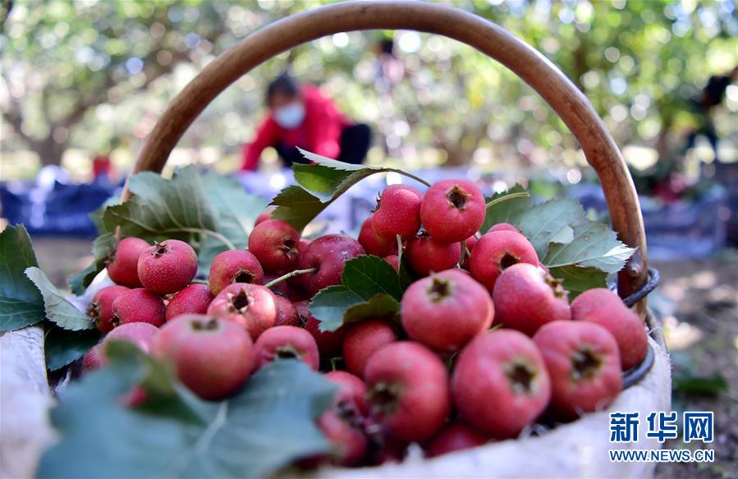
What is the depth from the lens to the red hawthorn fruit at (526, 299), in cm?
18.5
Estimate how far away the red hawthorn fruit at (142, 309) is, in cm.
22.8
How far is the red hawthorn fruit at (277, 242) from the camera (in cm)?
24.6
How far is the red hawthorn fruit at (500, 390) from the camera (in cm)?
15.7
